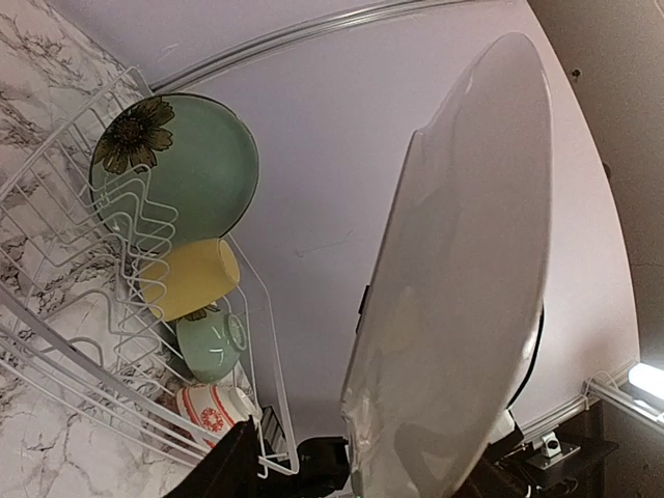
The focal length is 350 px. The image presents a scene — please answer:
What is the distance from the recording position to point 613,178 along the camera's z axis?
1.630 meters

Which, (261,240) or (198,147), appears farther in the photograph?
(261,240)

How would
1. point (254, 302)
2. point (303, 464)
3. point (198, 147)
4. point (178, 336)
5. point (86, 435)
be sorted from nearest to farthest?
point (86, 435), point (198, 147), point (178, 336), point (303, 464), point (254, 302)

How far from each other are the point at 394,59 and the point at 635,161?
173.0cm

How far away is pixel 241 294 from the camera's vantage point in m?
0.652

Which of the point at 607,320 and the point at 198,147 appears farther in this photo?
the point at 607,320

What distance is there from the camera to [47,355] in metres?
0.208

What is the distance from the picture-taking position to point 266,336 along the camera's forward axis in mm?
662

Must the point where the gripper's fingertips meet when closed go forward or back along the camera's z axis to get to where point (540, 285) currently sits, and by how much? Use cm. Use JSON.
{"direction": "back", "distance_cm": 3.9}

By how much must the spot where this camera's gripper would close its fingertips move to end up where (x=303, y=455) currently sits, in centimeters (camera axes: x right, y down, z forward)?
(-5.2, 23.8, 36.0)

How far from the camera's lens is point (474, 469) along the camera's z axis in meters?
0.063

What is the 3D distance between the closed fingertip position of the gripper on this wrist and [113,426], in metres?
0.281

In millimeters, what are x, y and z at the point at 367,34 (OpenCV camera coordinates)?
(64, -485, 662)

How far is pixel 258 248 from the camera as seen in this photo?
0.673 m

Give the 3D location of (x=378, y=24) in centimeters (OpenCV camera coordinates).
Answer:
(8.8, -51.6, 66.1)

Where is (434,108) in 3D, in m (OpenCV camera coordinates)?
(0.199, -0.307, 0.668)

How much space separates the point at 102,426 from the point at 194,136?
31.1 cm

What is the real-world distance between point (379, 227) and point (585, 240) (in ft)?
1.634

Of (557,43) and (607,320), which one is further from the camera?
(557,43)

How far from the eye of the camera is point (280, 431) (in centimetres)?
65.5

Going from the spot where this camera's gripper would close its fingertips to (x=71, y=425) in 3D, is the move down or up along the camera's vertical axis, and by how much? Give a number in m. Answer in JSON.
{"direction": "down", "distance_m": 0.083}

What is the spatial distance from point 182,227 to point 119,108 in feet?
0.875

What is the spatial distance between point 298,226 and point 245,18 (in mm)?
432

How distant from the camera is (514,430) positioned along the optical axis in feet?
1.496

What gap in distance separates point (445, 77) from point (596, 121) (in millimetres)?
1685

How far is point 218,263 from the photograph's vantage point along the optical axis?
36.1cm

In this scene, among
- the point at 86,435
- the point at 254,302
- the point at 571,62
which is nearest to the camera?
the point at 86,435
